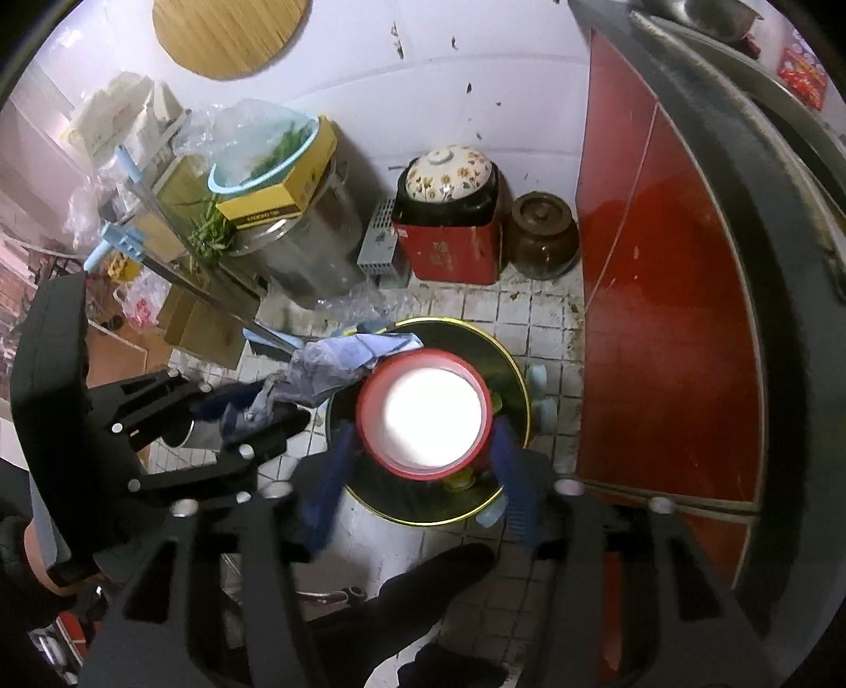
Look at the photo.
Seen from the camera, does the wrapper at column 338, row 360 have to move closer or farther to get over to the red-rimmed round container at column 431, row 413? closer
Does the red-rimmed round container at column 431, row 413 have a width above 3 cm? yes
